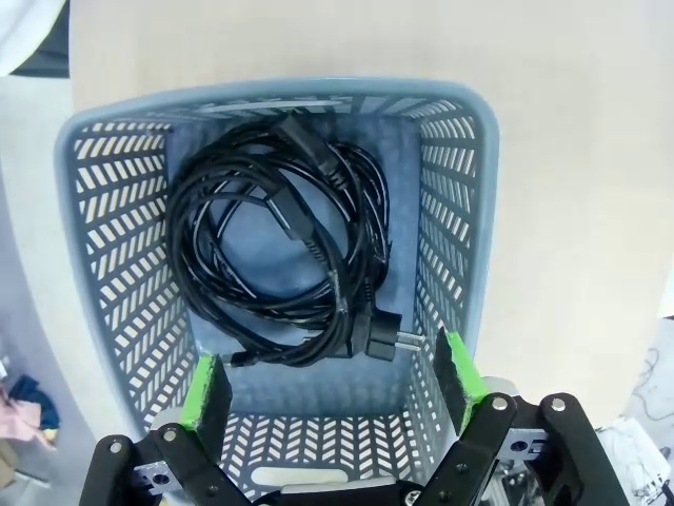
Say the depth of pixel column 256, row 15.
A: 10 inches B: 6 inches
A
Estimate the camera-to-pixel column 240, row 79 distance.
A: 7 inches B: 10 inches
B
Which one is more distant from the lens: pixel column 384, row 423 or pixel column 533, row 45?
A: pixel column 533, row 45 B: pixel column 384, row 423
B
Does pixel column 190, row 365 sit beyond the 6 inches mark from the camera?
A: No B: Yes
B
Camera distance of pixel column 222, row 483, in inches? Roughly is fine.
3 inches
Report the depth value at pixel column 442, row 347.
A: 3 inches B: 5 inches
B
